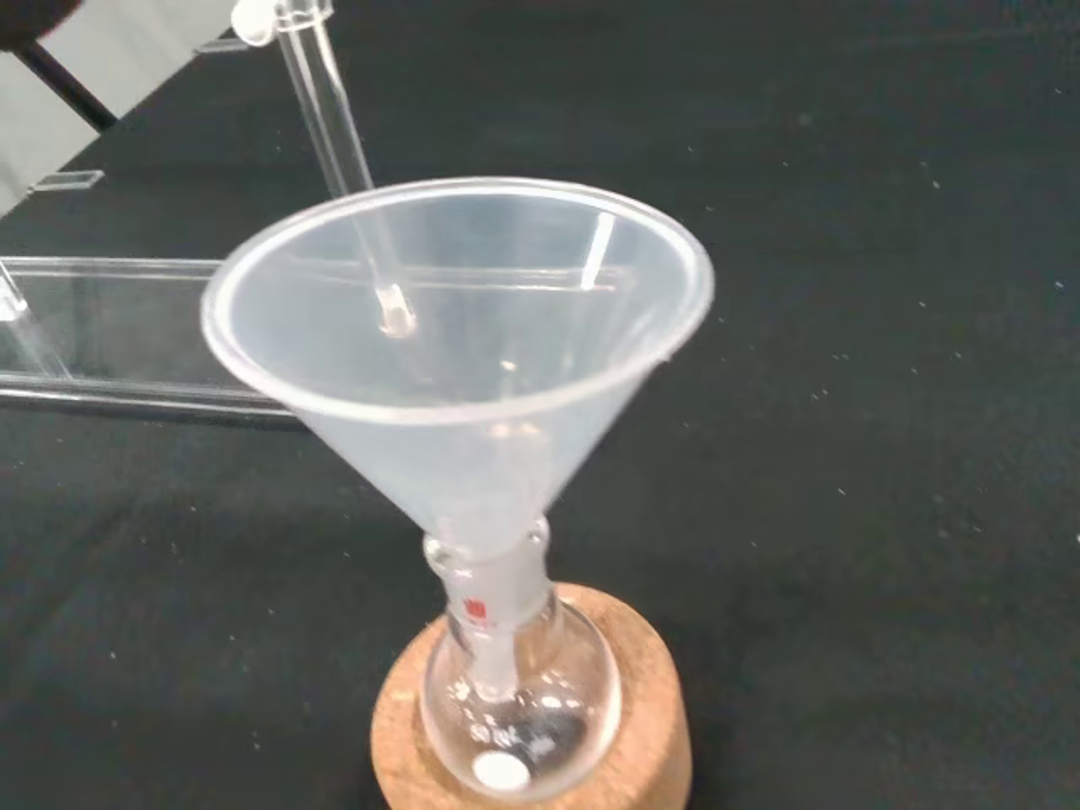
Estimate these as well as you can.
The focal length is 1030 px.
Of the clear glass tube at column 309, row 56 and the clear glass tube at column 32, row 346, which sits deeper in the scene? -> The clear glass tube at column 32, row 346
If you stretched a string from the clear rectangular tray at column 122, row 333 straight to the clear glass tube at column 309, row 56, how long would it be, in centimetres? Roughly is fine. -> 19 cm
